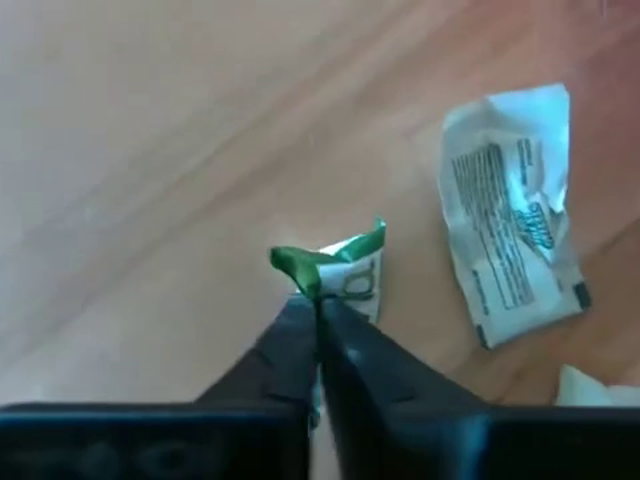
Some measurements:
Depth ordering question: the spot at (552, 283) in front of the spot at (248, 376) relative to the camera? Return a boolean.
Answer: False
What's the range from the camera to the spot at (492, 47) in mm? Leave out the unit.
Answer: 109
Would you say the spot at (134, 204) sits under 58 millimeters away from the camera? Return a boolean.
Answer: False
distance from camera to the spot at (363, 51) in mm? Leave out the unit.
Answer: 104
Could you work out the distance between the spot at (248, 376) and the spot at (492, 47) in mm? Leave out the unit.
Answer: 96
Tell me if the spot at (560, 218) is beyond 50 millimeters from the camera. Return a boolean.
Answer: True
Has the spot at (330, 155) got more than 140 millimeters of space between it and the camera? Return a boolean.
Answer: False
